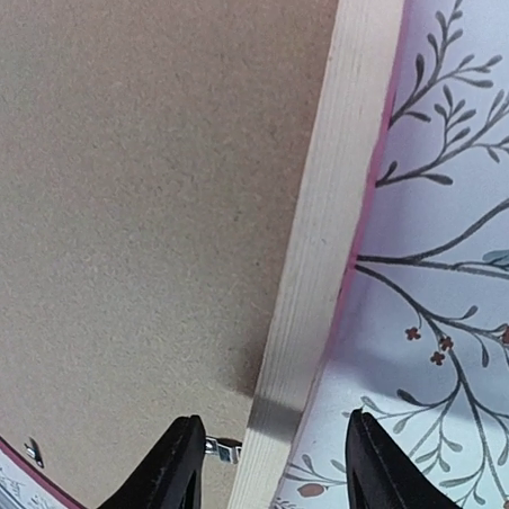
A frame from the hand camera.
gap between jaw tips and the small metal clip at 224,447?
4 cm

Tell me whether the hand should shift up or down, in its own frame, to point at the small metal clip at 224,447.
down

